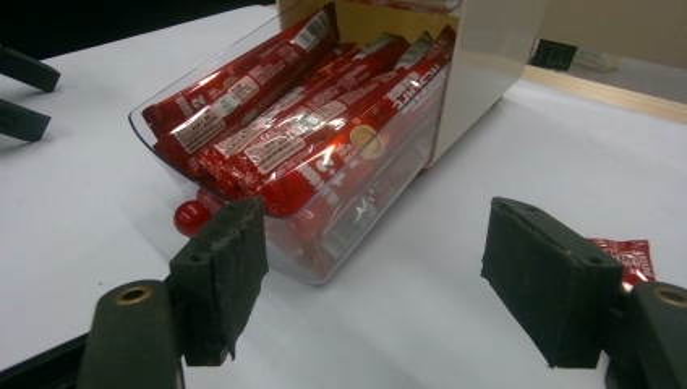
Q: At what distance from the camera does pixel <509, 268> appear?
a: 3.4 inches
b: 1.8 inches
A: a: 3.4 inches
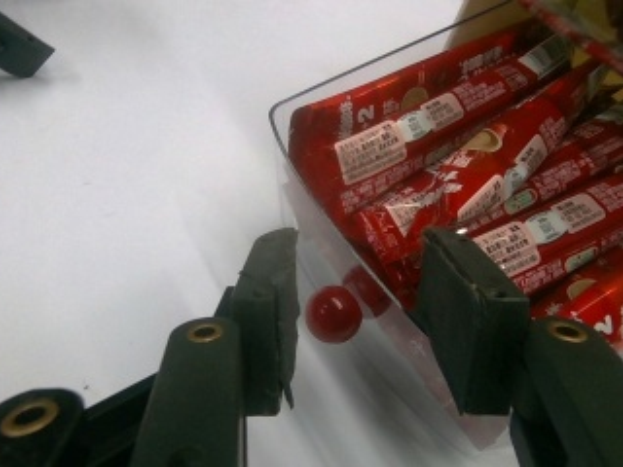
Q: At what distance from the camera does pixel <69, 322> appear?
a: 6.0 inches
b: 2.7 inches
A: a: 6.0 inches
